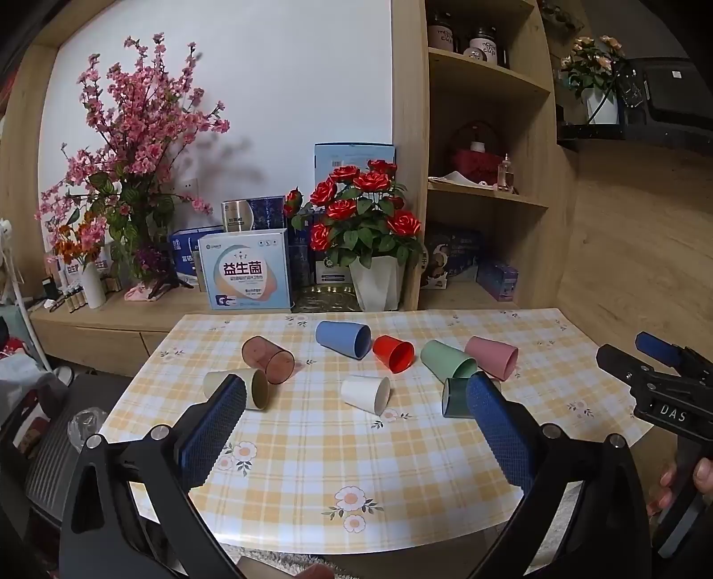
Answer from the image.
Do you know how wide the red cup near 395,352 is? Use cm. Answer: 8.6
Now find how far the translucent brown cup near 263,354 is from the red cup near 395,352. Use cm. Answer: 25.7
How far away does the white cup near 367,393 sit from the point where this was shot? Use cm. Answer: 40.4
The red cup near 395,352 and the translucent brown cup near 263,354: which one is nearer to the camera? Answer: translucent brown cup
